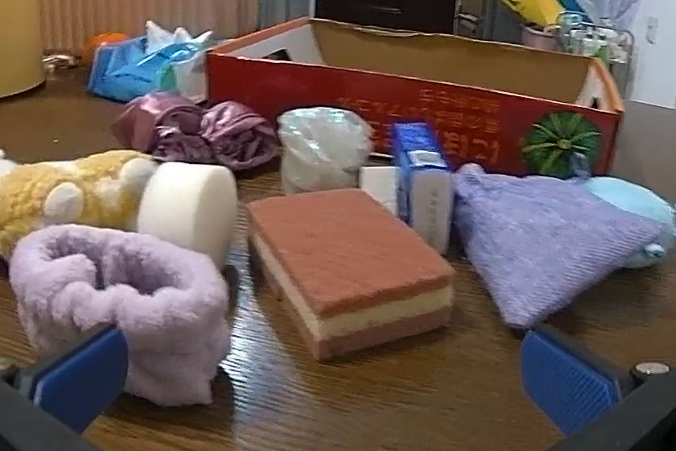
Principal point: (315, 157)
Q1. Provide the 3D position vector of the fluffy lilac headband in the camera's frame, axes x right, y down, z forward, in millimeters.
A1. (-72, 40, 205)

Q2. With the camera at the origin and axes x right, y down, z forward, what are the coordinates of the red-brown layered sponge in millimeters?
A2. (10, 36, 270)

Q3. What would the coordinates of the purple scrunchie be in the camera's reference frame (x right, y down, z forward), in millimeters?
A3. (-88, -39, 405)

